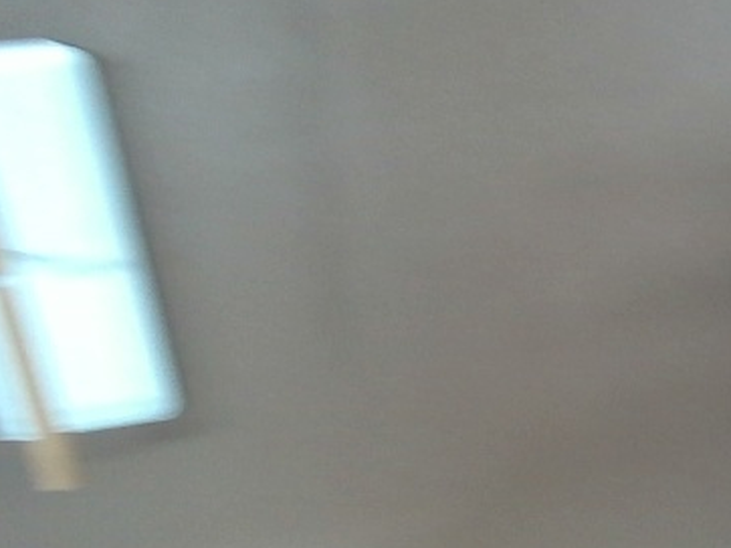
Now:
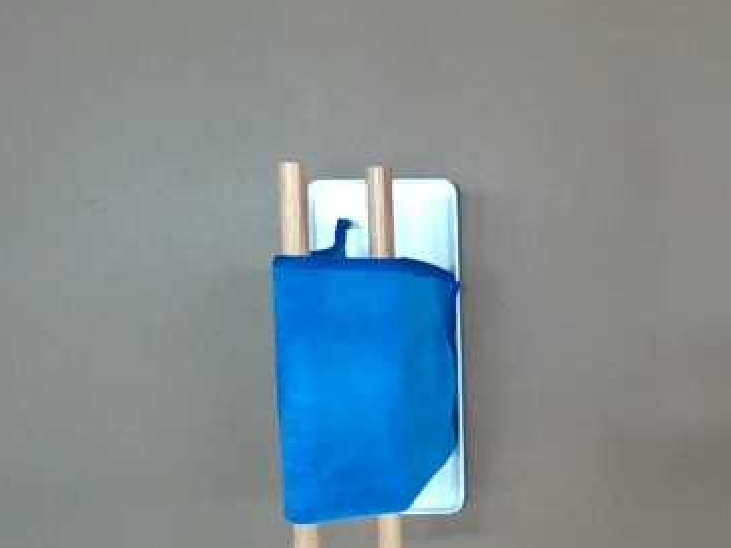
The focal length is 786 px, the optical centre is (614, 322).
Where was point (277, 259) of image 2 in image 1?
out of view
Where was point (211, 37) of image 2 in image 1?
out of view
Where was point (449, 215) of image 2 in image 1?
[83, 88]
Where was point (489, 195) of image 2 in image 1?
[131, 60]
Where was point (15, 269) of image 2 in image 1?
out of view
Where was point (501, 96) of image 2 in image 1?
out of view
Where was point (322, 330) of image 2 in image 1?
out of view
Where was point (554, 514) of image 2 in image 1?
[281, 404]
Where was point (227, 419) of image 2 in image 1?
out of view
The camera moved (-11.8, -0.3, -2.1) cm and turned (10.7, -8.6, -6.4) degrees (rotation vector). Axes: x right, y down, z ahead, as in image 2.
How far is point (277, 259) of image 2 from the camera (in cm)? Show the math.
In image 1: out of view, so can't triangulate
Depth ≈ 41.9 cm
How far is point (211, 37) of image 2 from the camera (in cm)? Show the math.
In image 1: out of view, so can't triangulate
Depth ≈ 54.7 cm
